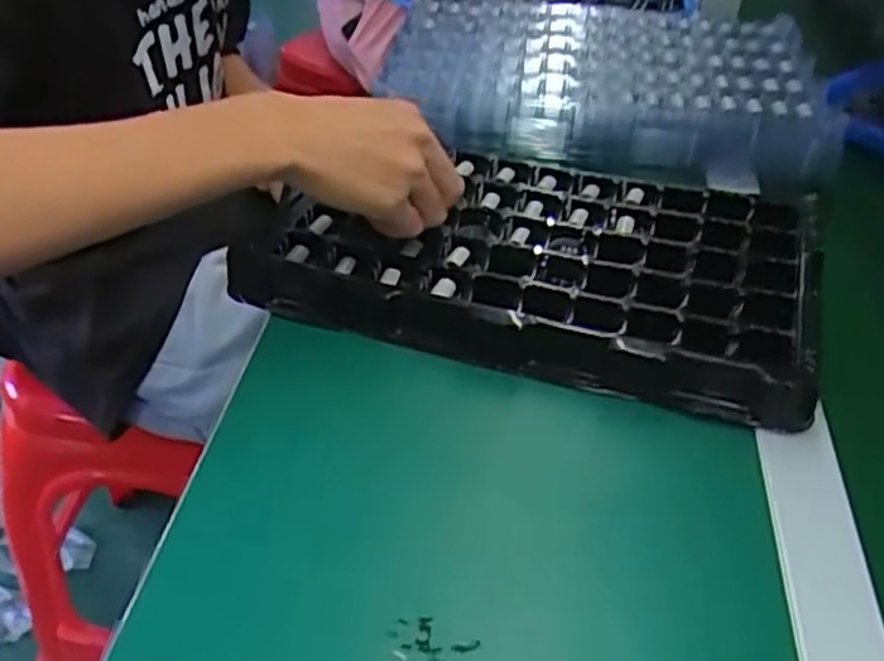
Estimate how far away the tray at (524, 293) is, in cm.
58.4
